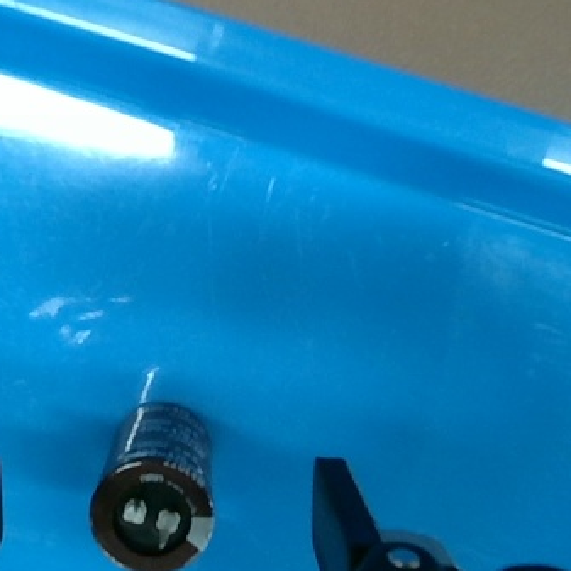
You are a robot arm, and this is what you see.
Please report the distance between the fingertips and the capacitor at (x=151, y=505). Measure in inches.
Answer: 0.3 in
